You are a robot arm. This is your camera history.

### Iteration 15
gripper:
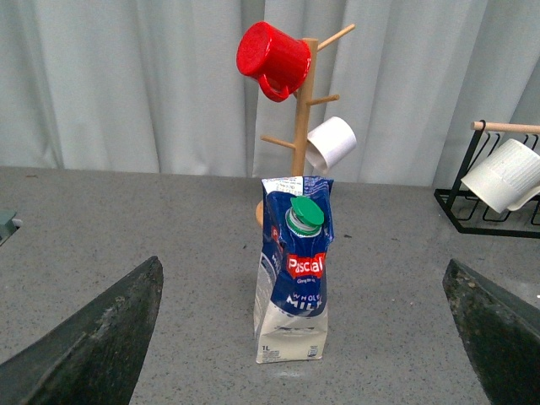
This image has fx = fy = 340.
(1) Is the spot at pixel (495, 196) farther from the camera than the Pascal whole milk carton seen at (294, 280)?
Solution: Yep
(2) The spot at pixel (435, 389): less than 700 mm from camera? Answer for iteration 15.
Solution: Yep
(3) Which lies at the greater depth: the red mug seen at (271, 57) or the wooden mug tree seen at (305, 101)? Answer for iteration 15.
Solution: wooden mug tree

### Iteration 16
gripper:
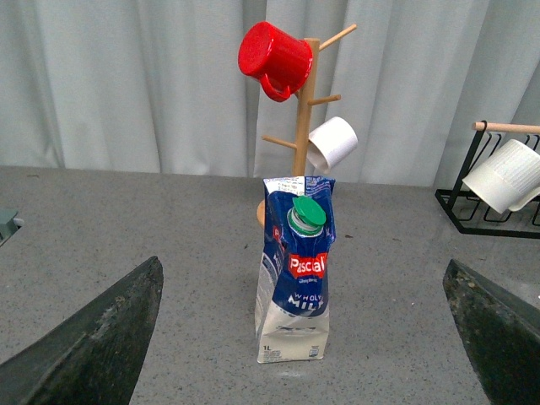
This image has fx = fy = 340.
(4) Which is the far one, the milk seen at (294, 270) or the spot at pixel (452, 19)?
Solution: spot at pixel (452, 19)

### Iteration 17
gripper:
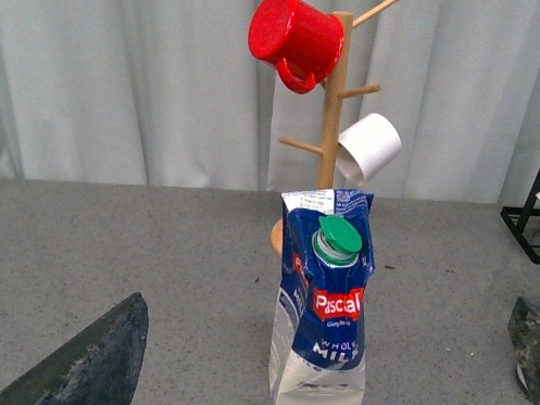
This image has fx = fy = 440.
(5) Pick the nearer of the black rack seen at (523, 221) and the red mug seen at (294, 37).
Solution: red mug
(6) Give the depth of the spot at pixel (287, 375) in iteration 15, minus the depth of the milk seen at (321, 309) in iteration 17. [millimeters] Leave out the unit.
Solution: 91
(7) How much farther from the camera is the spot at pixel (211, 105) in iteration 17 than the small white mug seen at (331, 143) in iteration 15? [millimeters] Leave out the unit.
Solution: 142
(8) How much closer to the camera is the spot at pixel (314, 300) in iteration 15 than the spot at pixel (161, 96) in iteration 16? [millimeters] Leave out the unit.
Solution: 351
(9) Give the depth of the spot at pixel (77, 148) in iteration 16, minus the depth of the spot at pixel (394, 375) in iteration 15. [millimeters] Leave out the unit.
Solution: 321
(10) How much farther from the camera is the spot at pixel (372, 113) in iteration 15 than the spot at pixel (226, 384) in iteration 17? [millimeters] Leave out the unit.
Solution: 254
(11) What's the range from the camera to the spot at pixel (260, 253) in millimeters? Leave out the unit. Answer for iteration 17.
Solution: 574
